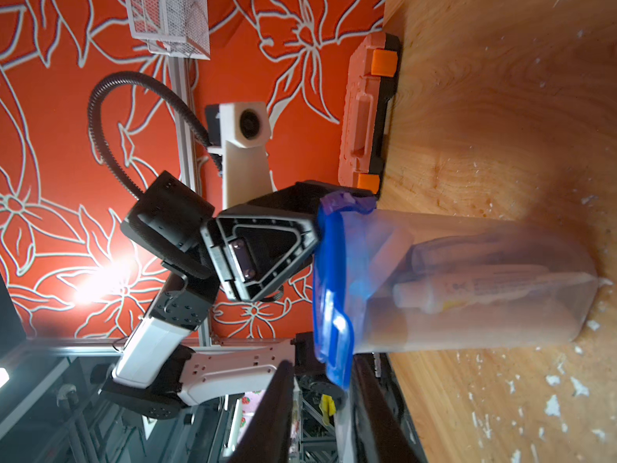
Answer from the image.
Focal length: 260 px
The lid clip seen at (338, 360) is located 3.3 cm from the end effector's fingertips.
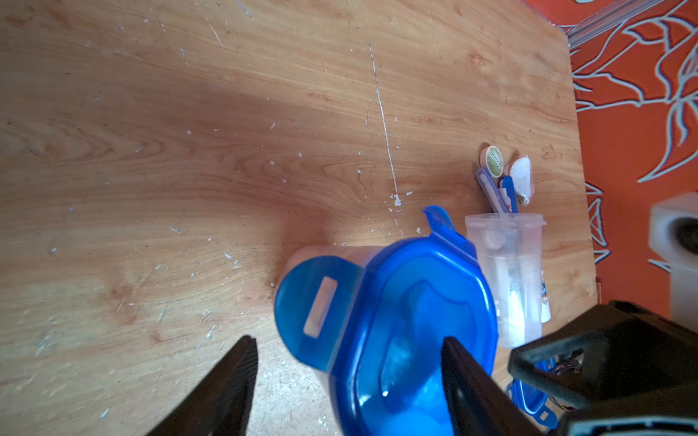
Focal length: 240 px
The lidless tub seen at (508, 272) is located 26.1 cm from the end effector's fingertips.
